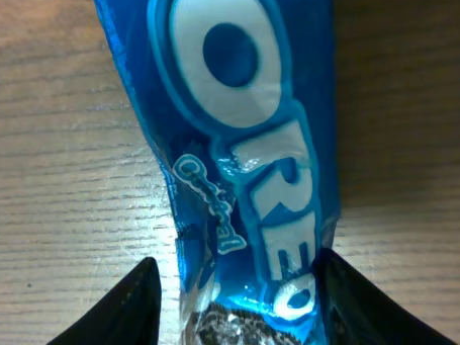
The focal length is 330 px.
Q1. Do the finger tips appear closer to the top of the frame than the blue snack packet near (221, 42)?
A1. No.

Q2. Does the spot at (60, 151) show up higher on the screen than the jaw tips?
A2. Yes.

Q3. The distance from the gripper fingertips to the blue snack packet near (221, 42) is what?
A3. Looks like 6.5 cm.

